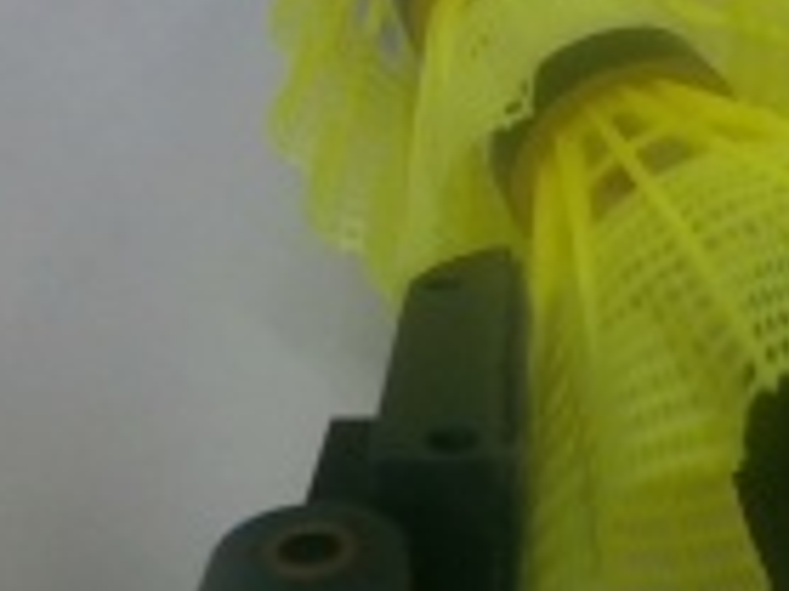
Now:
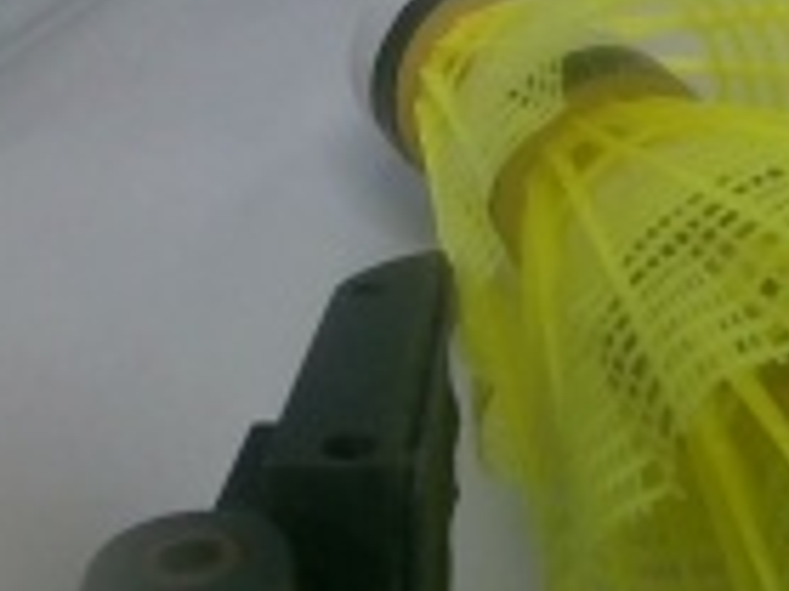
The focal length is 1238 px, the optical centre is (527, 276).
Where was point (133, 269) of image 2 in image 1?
[155, 8]
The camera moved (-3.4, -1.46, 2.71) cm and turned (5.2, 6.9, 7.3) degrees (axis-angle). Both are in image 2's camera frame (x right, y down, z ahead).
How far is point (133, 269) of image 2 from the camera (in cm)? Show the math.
In image 1: (155, 8)
Lens distortion: small
With the camera's turn undone = (155, 8) rotated by (-5.2, -6.9, -7.3) degrees = (-33, 174)
Disparity in x = -33 - 133 = -166 px
Pixels from centre = -33 - 527 = -560 px
Depth = (focal length * move right - pixels from centre * move ahead) / disparity = (1238 * (-3.4) - (-560) * 2.71) / (-166) = (-4209.2 - (-1517.6)) / (-166) = -2691.6 / (-166) = 16.2 cm
